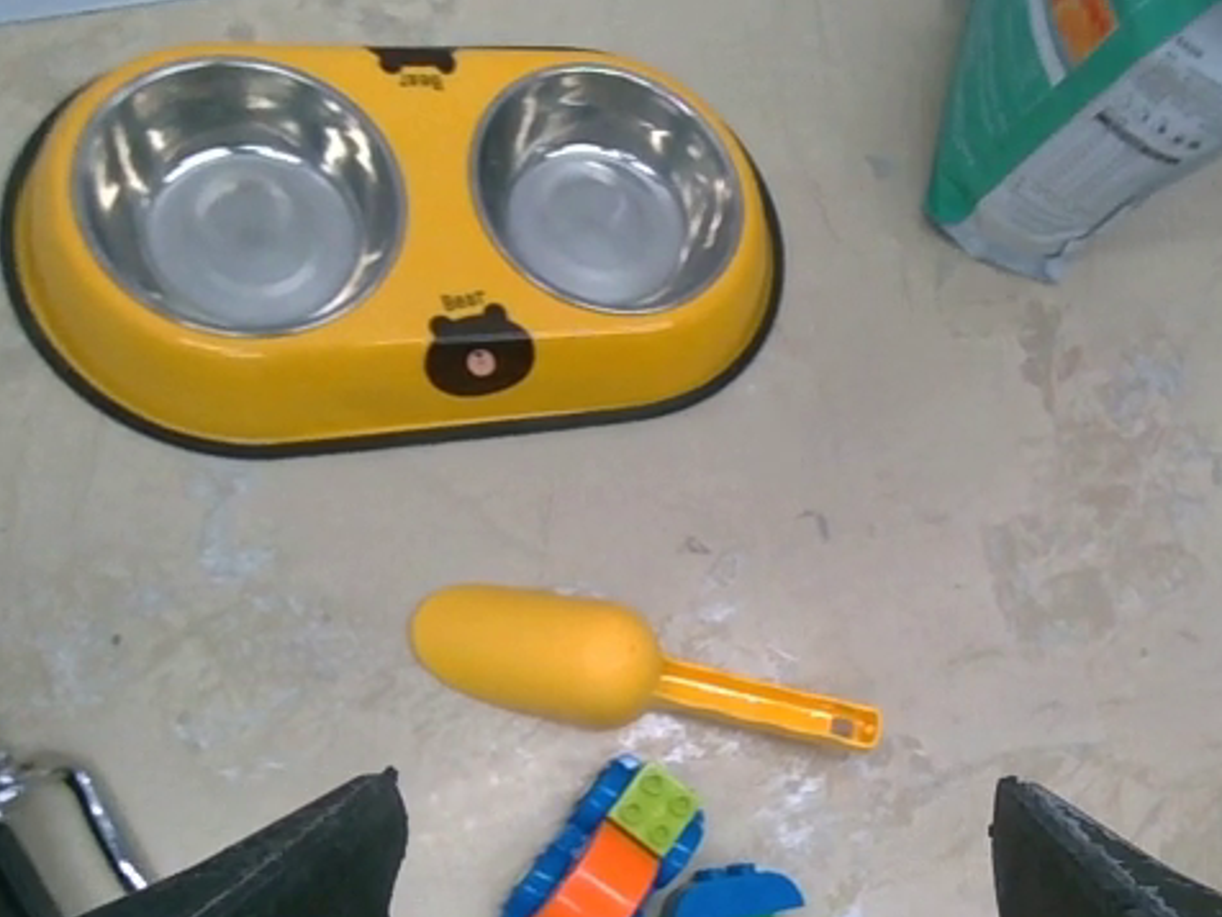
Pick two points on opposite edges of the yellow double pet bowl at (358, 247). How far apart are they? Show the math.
Actual size ~ 37.5 cm
Edges: (3, 251), (781, 251)
Apparent size = 781 - 3 = 778 px
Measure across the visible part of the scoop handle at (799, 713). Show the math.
Actual size ~ 11.4 cm
Edges: (660, 680), (879, 733)
Apparent size = sqrt((879 - 660)**2 + (733 - 680)**2) = 225 px
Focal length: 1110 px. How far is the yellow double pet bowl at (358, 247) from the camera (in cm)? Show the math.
Depth = focal length * actual size / apparent size = 1110 * 37.5 / 778 = 53.5 cm
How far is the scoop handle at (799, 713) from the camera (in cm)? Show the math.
Depth = focal length * actual size / apparent size = 1110 * 11.4 / 225 = 56.2 cm
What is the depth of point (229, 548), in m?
0.51
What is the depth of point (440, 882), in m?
0.50
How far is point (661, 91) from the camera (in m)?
0.58
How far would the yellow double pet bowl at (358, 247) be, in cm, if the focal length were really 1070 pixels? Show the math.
Depth = focal length * actual size / apparent size = 1070 * 37.5 / 778 = 51.6 cm
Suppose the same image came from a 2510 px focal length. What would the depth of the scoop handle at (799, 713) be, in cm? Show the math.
Depth = focal length * actual size / apparent size = 2510 * 11.4 / 225 = 127.2 cm
